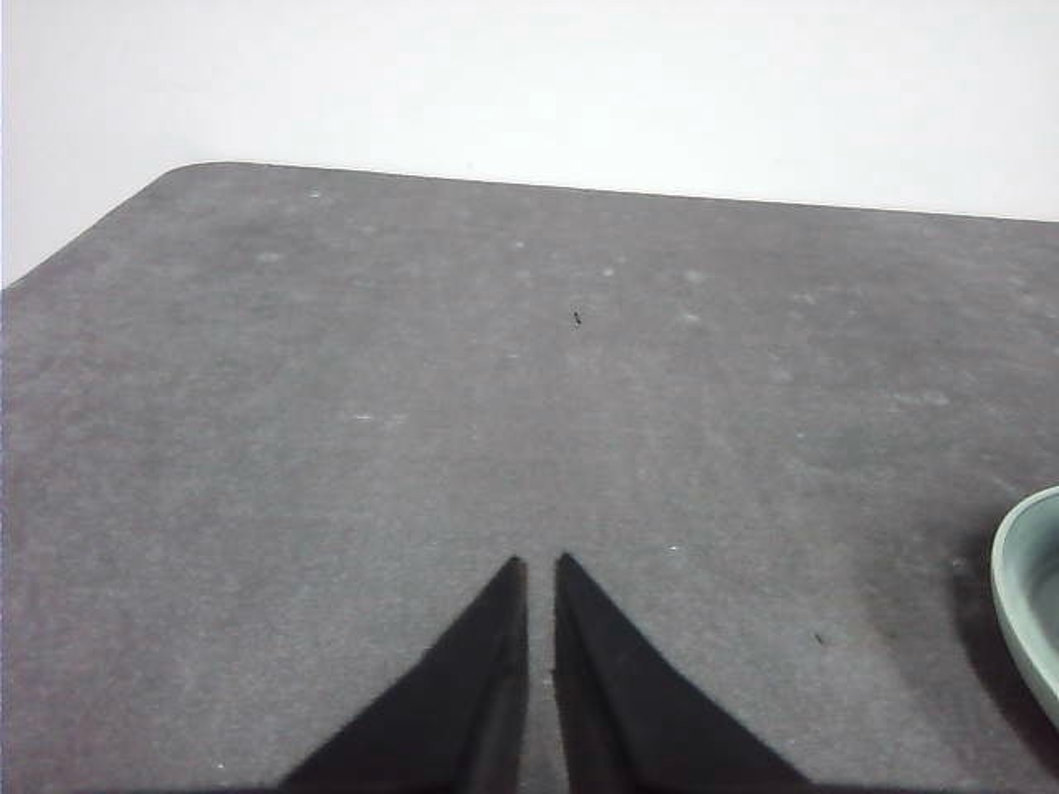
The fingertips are 0.120 m off the work surface.
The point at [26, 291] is 0.000 m above the work surface.
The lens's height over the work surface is 0.211 m.
